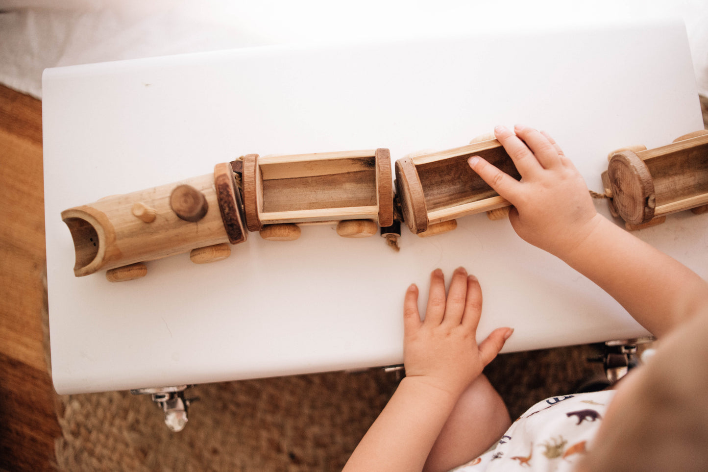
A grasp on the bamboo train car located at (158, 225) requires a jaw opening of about 2.1 in.
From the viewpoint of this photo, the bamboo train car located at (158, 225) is 14.3 in away.
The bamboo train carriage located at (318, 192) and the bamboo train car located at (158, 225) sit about 5.1 in from each other.
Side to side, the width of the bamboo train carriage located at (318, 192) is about 2.3 in.
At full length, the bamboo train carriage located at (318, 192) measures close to 4.9 in.
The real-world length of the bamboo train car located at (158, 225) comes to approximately 5.3 in.
